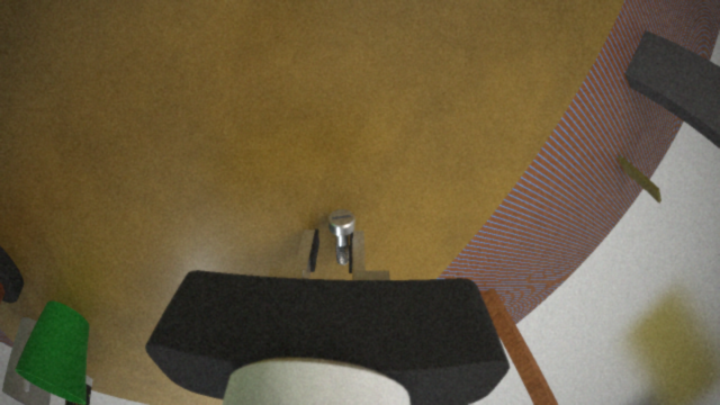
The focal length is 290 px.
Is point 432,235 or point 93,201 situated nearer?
point 93,201

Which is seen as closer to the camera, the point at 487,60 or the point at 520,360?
the point at 487,60

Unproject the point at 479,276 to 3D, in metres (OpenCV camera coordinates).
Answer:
(1.024, 0.629, 2.251)

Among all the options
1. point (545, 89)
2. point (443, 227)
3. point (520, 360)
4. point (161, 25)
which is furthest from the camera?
point (520, 360)

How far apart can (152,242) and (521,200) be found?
201.5 cm

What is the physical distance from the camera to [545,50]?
0.125m

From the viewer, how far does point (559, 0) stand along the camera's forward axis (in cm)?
10.5

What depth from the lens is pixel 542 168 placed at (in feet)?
5.231

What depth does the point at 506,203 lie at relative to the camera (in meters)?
1.711

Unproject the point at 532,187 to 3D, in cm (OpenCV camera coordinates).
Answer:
(116.0, -10.2, 168.6)

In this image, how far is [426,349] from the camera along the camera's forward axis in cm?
8.0

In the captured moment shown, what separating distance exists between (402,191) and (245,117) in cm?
9.6

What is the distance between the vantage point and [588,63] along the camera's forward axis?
0.135 metres

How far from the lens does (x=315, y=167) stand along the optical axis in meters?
0.142

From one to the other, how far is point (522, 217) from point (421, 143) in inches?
82.12

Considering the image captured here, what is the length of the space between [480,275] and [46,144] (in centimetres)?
255.4

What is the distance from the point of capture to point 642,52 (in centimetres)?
108.1
